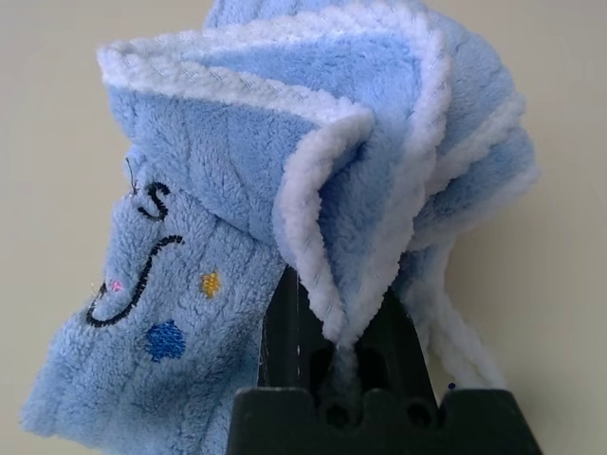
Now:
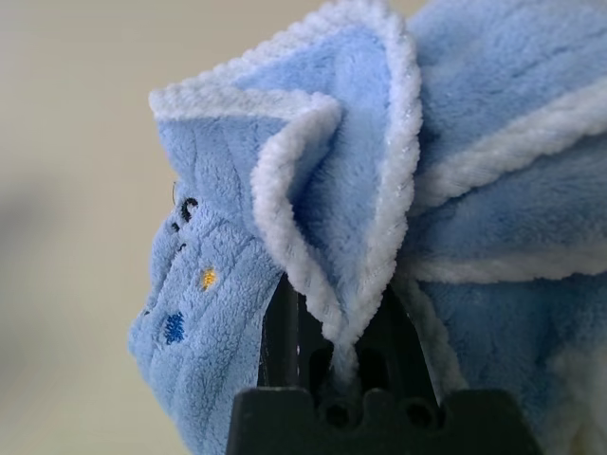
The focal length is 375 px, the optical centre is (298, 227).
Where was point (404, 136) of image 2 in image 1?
moved
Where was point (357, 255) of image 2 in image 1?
moved
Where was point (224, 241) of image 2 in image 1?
moved
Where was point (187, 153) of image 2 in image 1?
moved
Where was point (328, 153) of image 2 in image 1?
moved
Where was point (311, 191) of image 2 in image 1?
moved
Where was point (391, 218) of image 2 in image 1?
moved
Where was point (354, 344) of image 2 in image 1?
moved
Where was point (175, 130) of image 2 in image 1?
moved
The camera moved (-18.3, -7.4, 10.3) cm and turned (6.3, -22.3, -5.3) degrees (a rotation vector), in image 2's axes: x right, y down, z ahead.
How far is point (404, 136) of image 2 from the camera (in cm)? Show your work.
In image 1: it moved, so can't triangulate
Estimated depth ≈ 8.4 cm
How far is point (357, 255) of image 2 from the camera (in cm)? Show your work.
In image 1: it moved, so can't triangulate
Estimated depth ≈ 8.3 cm
